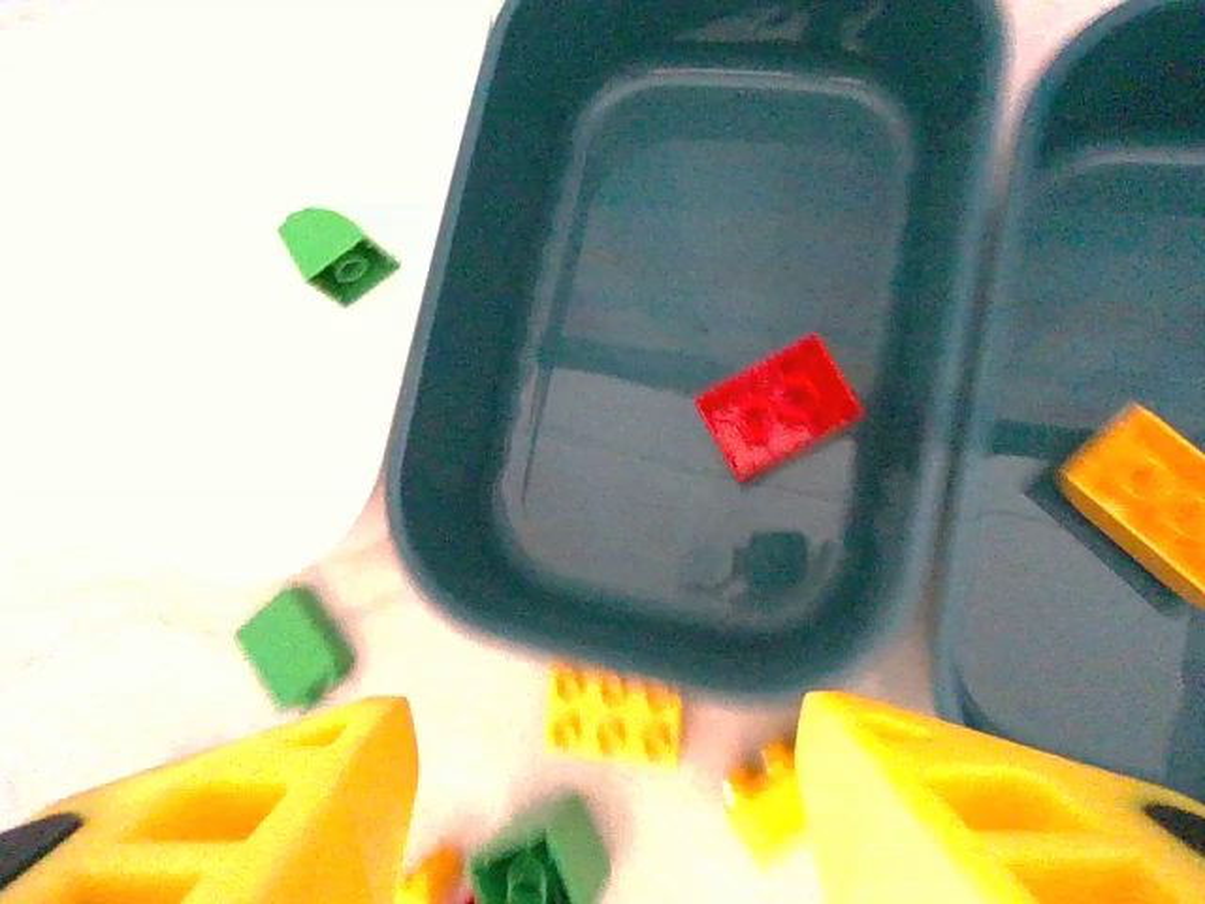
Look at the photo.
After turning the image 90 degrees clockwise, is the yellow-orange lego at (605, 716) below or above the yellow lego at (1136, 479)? above
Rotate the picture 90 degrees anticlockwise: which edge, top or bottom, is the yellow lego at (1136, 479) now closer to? top
